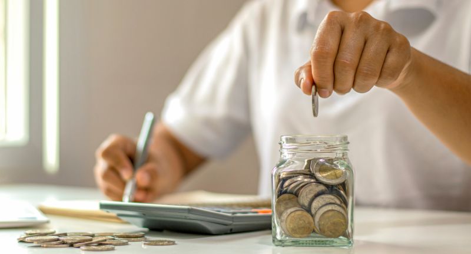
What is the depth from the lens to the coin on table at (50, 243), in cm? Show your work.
Opposite edges: (33, 244), (62, 242)
Physical span across the line of sight ≈ 2.2 cm
Apparent span = sqrt((62 - 33)^2 + (244 - 242)^2) = 29 px
Focal length ≈ 1070 px
Depth = focal length * physical span / apparent span = 1070 * 2.2 / 29 = 81.2 cm
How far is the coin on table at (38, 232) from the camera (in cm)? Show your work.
Opposite edges: (24, 233), (56, 231)
Physical span across the line of sight ≈ 2.6 cm
Apparent span = sqrt((56 - 24)^2 + (233 - 231)^2) = 32 px
Depth = focal length * physical span / apparent span = 1070 * 2.6 / 32 = 86.9 cm
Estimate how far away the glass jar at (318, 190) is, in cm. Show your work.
Opposite edges: (312, 135), (312, 246)
Physical span across the line of sight ≈ 8.3 cm
Apparent span = 246 - 135 = 111 px
Depth = focal length * physical span / apparent span = 1070 * 8.3 / 111 = 80.0 cm
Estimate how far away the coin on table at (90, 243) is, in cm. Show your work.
Opposite edges: (73, 247), (107, 238)
Physical span across the line of sight ≈ 2.6 cm
Apparent span = sqrt((107 - 73)^2 + (247 - 238)^2) = 35 px
Depth = focal length * physical span / apparent span = 1070 * 2.6 / 35 = 79.5 cm
